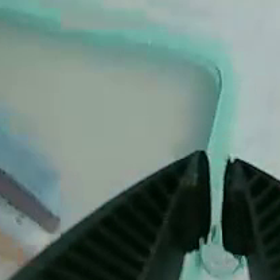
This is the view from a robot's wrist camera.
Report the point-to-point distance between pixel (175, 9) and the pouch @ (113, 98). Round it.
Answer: 2 in.
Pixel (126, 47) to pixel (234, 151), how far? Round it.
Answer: 3 in.
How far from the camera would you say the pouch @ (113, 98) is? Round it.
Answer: 13 in.
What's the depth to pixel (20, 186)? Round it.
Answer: 12 in.
